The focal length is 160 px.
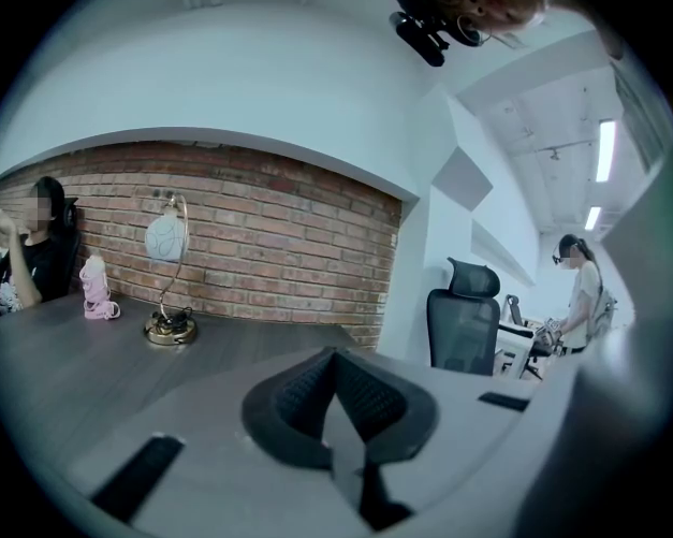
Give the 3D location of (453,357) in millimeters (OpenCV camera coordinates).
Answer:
(480, 363, 535)

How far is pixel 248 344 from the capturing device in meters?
0.424

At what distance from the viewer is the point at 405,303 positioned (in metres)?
0.709

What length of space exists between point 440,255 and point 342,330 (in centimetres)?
56.2

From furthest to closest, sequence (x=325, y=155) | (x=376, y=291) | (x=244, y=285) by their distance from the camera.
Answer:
(x=376, y=291), (x=244, y=285), (x=325, y=155)

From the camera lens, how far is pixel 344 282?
0.727 meters

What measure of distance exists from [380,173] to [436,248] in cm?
41.0

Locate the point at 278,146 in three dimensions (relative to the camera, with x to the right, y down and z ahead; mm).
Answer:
(-208, -440, 482)

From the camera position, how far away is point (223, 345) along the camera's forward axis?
379 millimetres

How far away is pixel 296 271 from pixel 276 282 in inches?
3.71

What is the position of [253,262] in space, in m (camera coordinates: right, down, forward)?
(-0.318, -0.025, 0.584)

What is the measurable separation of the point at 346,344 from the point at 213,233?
644 millimetres

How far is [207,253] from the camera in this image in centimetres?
51.8

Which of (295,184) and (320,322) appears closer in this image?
(295,184)

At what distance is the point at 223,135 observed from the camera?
15.91 inches

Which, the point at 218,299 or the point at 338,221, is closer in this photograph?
the point at 218,299

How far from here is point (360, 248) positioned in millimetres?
744

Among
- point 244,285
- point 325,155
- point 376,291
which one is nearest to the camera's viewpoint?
point 325,155

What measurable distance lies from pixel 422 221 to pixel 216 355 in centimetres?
89.0

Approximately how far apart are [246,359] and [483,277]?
98.5 centimetres

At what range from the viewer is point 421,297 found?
0.651 meters

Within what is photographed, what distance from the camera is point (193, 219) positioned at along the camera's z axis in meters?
0.484
